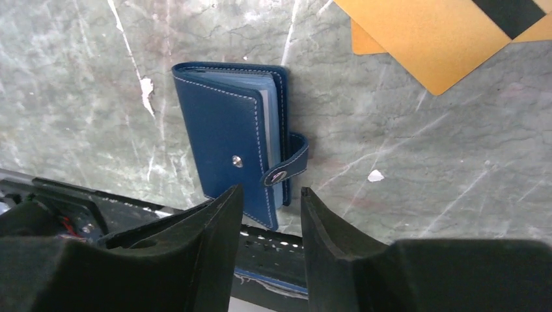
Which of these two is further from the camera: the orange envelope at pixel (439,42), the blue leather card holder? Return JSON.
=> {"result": "blue leather card holder"}
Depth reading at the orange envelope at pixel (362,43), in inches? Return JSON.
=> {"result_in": 5.5}
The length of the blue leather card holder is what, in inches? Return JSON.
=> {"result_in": 4.4}
